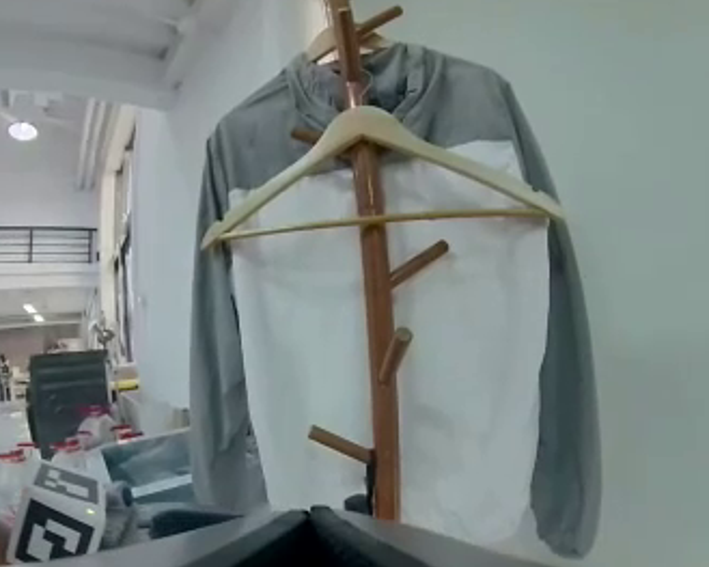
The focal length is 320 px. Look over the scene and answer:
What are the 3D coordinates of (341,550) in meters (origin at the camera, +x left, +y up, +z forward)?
(0.002, -0.074, 0.073)

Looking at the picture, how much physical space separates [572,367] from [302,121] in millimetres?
470

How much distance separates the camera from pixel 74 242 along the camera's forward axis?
4.923 metres

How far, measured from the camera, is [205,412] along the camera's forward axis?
408 mm

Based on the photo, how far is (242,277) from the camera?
0.430 meters

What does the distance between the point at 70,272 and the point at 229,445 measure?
21.947 ft

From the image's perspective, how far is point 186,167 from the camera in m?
1.588

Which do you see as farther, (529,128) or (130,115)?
(130,115)

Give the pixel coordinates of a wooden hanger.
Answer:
[479,173]

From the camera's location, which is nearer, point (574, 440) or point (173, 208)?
point (574, 440)

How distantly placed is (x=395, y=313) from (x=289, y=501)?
313mm

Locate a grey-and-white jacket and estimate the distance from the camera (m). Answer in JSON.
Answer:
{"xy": [481, 380], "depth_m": 0.369}

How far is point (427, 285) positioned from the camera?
15.97 inches

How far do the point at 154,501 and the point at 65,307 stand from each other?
634.7 centimetres

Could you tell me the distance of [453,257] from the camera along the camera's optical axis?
1.329 ft

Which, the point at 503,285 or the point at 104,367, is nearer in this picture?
the point at 503,285

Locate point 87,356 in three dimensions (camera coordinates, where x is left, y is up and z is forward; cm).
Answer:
(159.7, -38.5, 154.0)

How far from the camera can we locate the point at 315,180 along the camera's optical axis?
0.471m

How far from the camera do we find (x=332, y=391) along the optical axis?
43.4 cm
